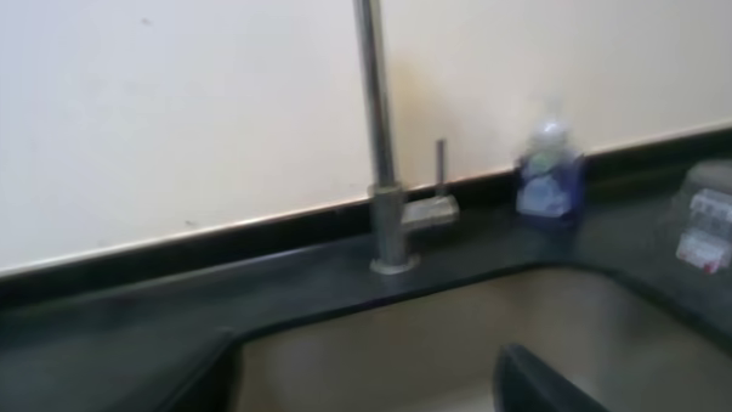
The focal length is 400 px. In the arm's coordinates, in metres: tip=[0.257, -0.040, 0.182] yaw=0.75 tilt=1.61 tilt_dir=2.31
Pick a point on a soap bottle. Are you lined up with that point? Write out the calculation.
Soap bottle: at (550, 176)
Spot straight below the gripper: below the picture
Error right in the picture ≈ 0.179 m
Error up in the picture ≈ 0.342 m
Picture right, in the arm's axes = (cos(yaw), sin(yaw)) = (cos(0.75), sin(0.75)) = (0.732, 0.682)
Picture up, in the arm's axes = (-sin(yaw), cos(yaw)) = (-0.682, 0.732)
Move = error right * picture right + error up * picture up = 0.179 * (0.732, 0.682) + 0.342 * (-0.682, 0.732) = (-0.102, 0.372) m
New position = tip + move = (0.257, -0.040) + (-0.102, 0.372) = (0.155, 0.332) m
Distance to move = sqrt((-0.102)^2 + 0.372^2) = 0.386 m
Lined up (within 0.02 m)? 0.386 >= 0.02, so no
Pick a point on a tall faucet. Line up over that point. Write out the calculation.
Tall faucet: at (381, 154)
Spot straight below the gripper: below the picture
Error right in the picture ≈ 0.001 m
Error up in the picture ≈ 0.294 m
Picture right, in the arm's axes = (cos(yaw), sin(yaw)) = (cos(0.75), sin(0.75)) = (0.732, 0.682)
Picture up, in the arm's axes = (-sin(yaw), cos(yaw)) = (-0.682, 0.732)
Move = error right * picture right + error up * picture up = 0.001 * (0.732, 0.682) + 0.294 * (-0.682, 0.732) = (-0.200, 0.216) m
New position = tip + move = (0.257, -0.040) + (-0.200, 0.216) = (0.057, 0.176) m
Distance to move = sqrt((-0.200)^2 + 0.216^2) = 0.294 m
Lined up already (within 0.02 m)? 0.294 >= 0.02, so no
